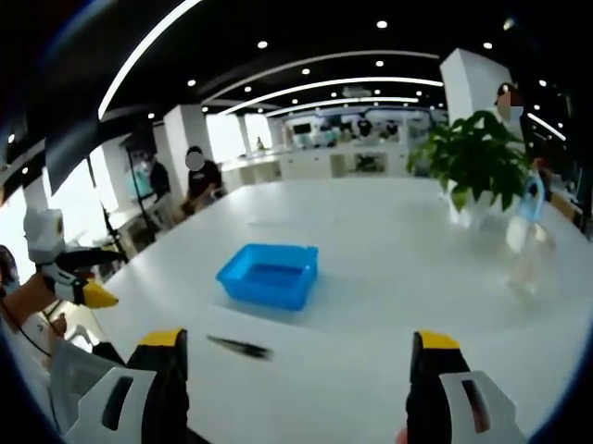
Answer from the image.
which is nearer, the container seen at <270, 273> or point <198, 248>
Tell me briefly.
The closer one is the container seen at <270, 273>.
how much further is point <353, 242> than the tweezers seen at <240, 348> from the cam
Tell me briefly.
My estimate is 21.3 cm.
Which lies at the greater depth: point <144, 146> or point <422, 167>? Tell me briefly.
Point <422, 167> is farther.
does point <208, 377> sit further than 44 cm away from the lens
No
If I'm looking through this camera, how far away is point <347, 169>? Tell me briefly.
Close to 384.5 cm.
what is distance of point <406, 314> to the camera
Tell me briefly.
Maybe 25.3 cm.
